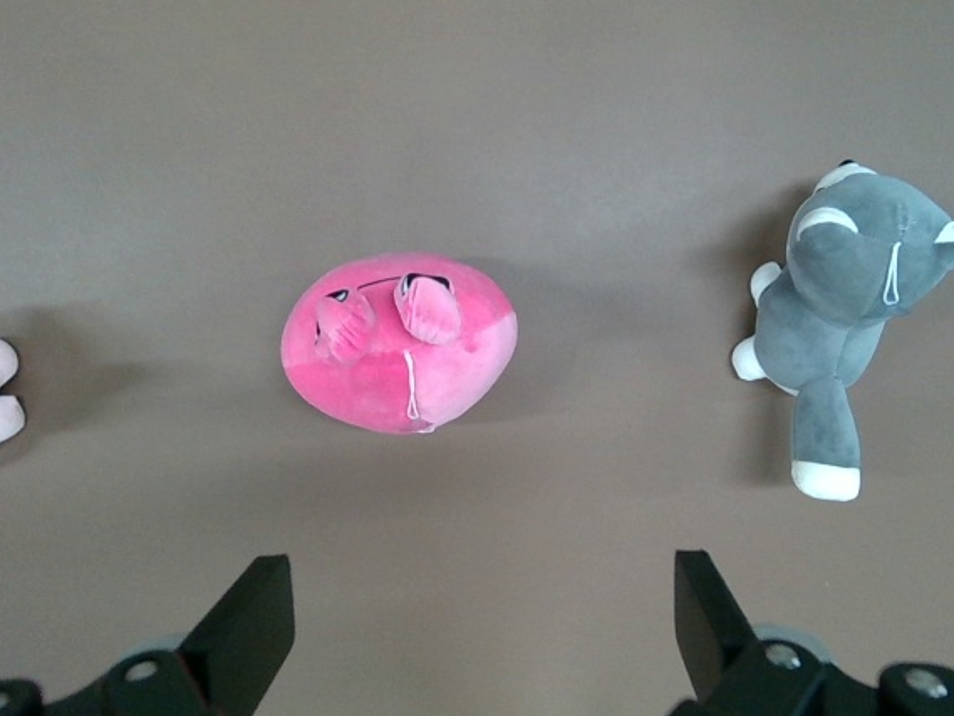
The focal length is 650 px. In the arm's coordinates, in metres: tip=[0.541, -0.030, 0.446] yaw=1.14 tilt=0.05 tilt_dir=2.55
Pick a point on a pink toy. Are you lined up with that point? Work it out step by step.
Pink toy: pixel (406, 339)
Going straight down, the gripper lands at: (506, 367)
Offset right in the picture ≈ -0.068 m
Offset up in the picture ≈ 0.034 m
Picture right, in the arm's axes = (cos(yaw), sin(yaw)) = (cos(1.14), sin(1.14)) = (0.418, 0.909)
Picture up, in the arm's axes = (-sin(yaw), cos(yaw)) = (-0.909, 0.418)
Move = offset right · picture right + offset up · picture up = -0.068 · (0.418, 0.909) + 0.034 · (-0.909, 0.418) = (-0.059, -0.048) m
Goal = tip + move = (0.541, -0.030) + (-0.059, -0.048) = (0.482, -0.078) m
Distance to move = √((-0.059)² + (-0.048)²) = 0.076 m
Lined up (within 0.02 m)? 0.076 ≥ 0.02, so no
